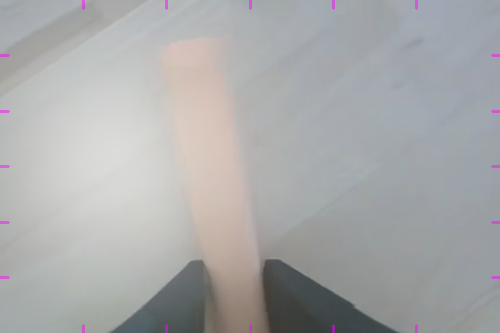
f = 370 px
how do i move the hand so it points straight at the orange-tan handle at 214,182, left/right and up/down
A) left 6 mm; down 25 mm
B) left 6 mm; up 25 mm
B

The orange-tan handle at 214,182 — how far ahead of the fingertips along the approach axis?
11 mm

